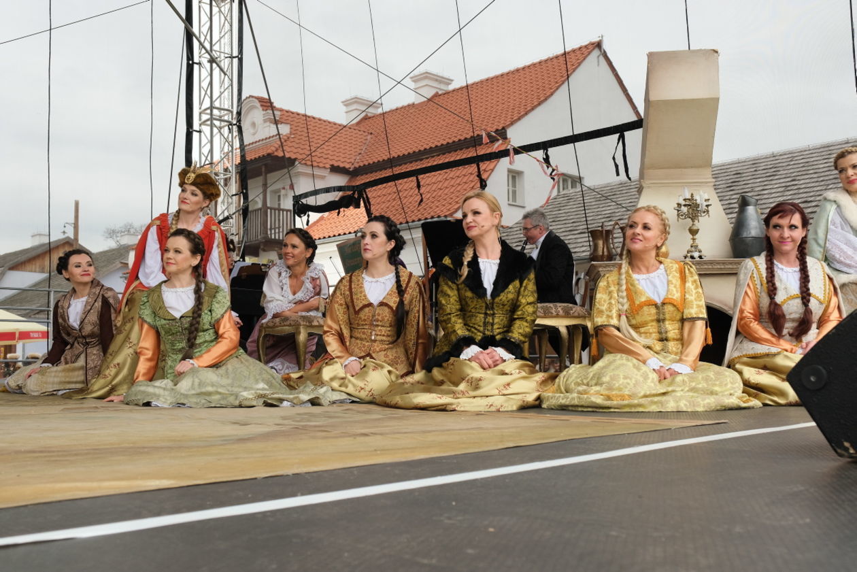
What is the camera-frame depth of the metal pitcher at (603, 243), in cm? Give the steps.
Edge pixels: (601, 225), (601, 261)
Physical size across the view ≈ 32.9 cm
Apparent size = 261 − 225 = 36 px
Focal length ≈ 800 px
Distance from the camera = focal length × physical size / apparent size = 800 × 32.9 / 36 = 731.1 cm
